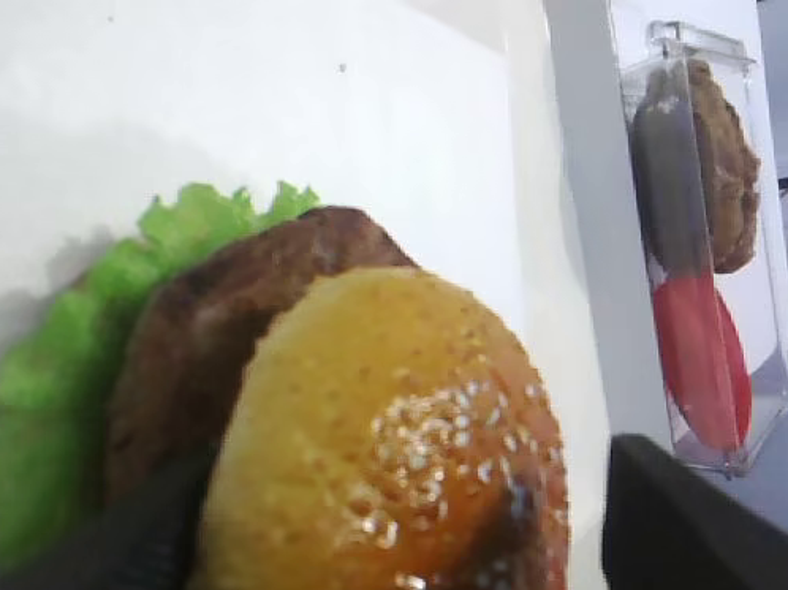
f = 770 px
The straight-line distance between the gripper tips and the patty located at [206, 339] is 4.5 centimeters.
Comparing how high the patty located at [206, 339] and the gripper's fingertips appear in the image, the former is higher.
